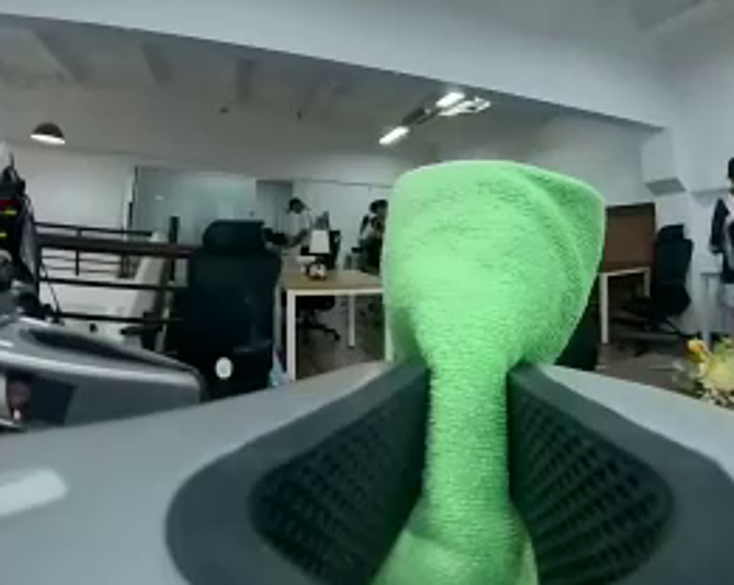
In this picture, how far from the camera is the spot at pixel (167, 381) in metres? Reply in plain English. The spot at pixel (167, 381) sits about 0.20 meters away.
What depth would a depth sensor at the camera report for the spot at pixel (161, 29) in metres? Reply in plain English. I'd say 1.99 meters.
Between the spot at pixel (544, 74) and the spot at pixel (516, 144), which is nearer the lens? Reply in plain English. The spot at pixel (544, 74) is nearer.
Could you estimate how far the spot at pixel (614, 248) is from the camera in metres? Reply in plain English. Its depth is about 4.23 meters.
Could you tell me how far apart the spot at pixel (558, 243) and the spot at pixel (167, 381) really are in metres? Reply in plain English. Looks like 0.18 meters.
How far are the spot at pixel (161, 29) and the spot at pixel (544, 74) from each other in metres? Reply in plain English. Around 2.60 meters, point to point.
